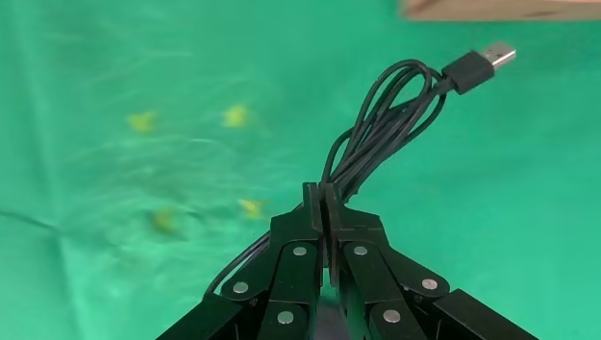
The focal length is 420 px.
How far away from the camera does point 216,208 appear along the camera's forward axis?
28.4cm

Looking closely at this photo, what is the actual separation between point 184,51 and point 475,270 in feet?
0.890

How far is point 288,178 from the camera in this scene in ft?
0.967

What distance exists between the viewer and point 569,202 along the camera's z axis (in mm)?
342

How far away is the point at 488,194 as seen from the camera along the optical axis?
0.329 metres

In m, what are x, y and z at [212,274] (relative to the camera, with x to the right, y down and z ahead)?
(-0.061, 0.072, 0.285)

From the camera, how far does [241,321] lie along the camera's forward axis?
0.304ft

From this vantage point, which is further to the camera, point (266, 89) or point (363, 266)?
point (266, 89)

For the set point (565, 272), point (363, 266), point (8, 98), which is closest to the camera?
point (363, 266)

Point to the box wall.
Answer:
(548, 1)

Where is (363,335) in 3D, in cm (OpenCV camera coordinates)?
(1.4, 3.7, 9.2)

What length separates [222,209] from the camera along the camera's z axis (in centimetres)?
28.5

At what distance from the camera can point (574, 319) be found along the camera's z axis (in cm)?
34.8

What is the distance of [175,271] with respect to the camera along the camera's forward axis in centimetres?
27.9

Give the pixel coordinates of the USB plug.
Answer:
[483,60]

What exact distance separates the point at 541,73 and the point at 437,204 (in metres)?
0.131

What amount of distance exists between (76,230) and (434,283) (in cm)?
23.9

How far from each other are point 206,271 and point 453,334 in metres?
0.220
